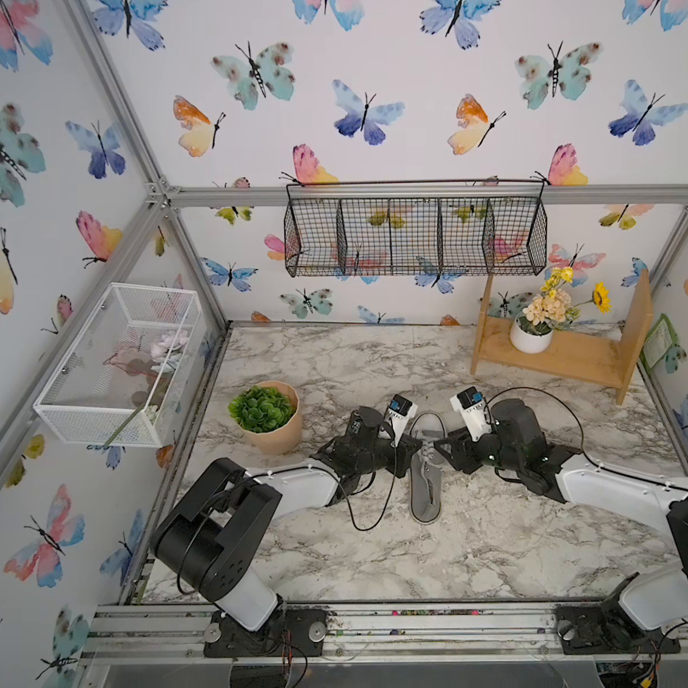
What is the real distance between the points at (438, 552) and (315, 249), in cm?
72.6
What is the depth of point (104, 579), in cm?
82.0
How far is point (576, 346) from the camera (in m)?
1.072
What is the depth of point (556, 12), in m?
0.736
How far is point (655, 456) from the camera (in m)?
0.974
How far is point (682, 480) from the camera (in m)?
0.506
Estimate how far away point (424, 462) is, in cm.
90.8
